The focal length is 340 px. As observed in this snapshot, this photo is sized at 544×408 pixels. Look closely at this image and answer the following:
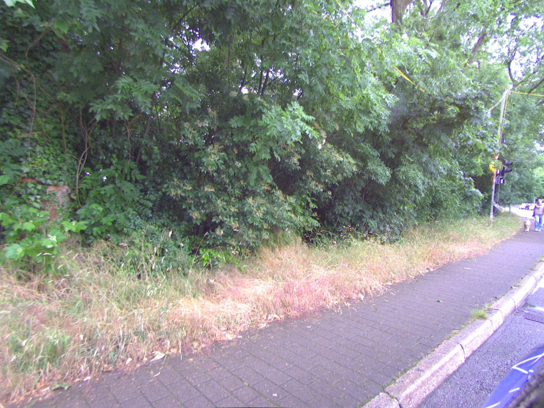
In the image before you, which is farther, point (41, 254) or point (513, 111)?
point (513, 111)

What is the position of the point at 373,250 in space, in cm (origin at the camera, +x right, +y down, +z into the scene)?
(173, 77, 593)

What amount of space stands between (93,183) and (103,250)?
817 millimetres

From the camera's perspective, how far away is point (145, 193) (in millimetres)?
4726

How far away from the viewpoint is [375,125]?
692 centimetres

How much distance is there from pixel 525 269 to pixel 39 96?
9.04 metres

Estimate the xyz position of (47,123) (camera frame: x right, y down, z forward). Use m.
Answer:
(-2.63, -0.91, 3.80)

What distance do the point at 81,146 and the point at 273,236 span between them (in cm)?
334

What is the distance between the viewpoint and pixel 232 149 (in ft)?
16.6

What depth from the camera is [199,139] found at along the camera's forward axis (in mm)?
4394

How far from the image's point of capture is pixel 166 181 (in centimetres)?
497

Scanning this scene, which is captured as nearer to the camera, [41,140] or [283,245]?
[41,140]

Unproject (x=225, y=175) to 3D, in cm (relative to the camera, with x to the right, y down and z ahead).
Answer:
(-67, -39, 476)

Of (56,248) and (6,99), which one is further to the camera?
(6,99)

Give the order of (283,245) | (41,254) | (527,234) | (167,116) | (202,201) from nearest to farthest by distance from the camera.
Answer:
(41,254)
(202,201)
(167,116)
(283,245)
(527,234)

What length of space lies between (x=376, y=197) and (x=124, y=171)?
693 centimetres

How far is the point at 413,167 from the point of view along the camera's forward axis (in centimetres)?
694

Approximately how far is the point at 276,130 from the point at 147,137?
2.00 meters

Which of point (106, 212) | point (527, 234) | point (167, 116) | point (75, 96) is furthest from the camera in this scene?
point (527, 234)

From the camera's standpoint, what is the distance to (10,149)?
3570 mm

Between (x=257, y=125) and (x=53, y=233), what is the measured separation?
257 centimetres

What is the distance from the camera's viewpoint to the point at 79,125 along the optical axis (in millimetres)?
4355

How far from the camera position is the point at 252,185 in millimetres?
5031
